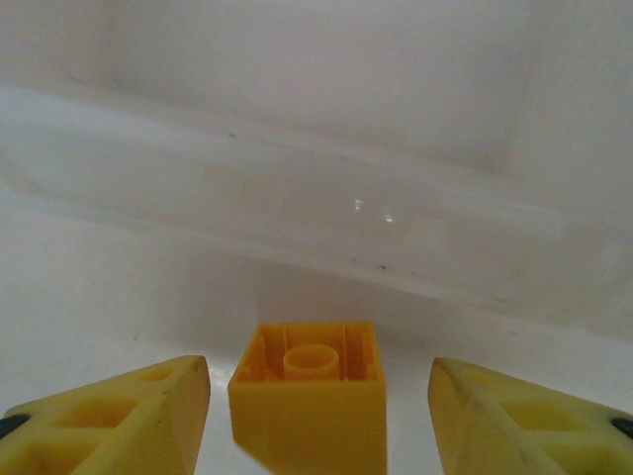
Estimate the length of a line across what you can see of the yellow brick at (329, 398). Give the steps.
Actual span: about 3.1 cm
Endpoints: (230, 400), (386, 398)
Apparent span = sqrt((386 - 230)^2 + (400 - 398)^2) = 156 px
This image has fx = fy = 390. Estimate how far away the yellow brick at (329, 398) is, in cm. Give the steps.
Depth = focal length * actual span / apparent span = 390 * 3.1 / 156 = 7.8 cm
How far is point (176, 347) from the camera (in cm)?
11.1
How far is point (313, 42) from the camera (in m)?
0.093
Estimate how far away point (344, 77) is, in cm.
9.4
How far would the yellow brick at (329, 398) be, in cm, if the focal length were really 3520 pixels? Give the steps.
Depth = focal length * actual span / apparent span = 3520 * 3.1 / 156 = 69.9 cm
